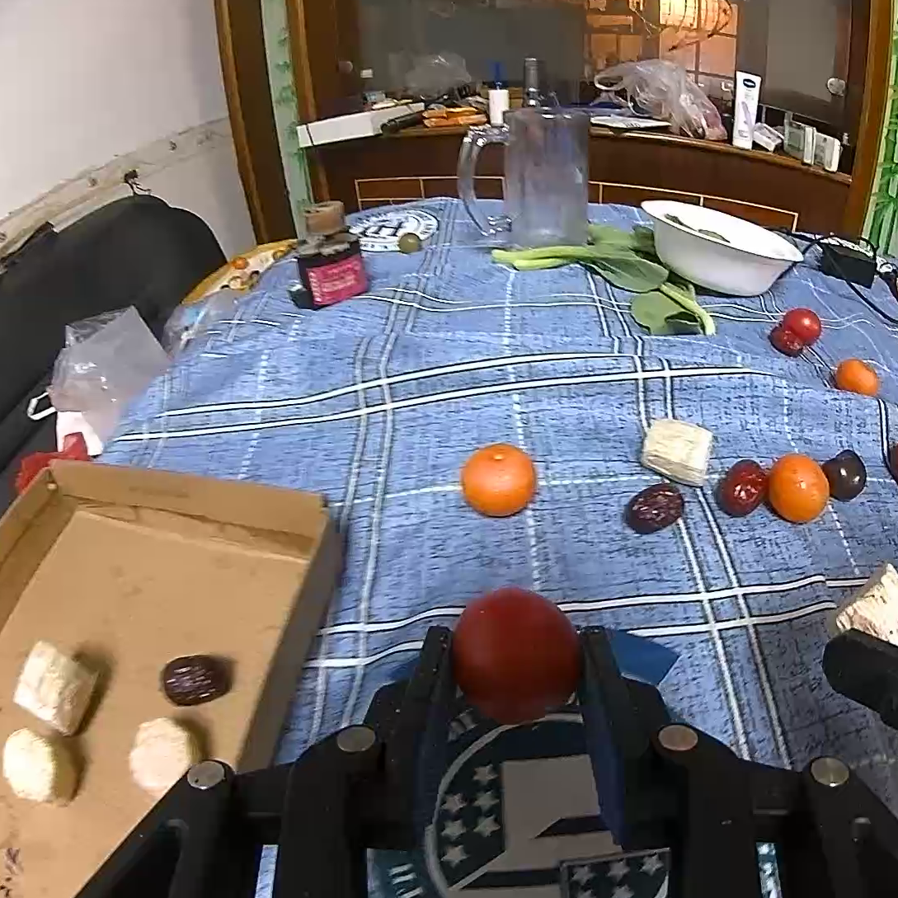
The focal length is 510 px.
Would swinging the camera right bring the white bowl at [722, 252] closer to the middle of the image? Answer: yes
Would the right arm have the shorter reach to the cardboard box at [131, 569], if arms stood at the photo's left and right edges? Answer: no
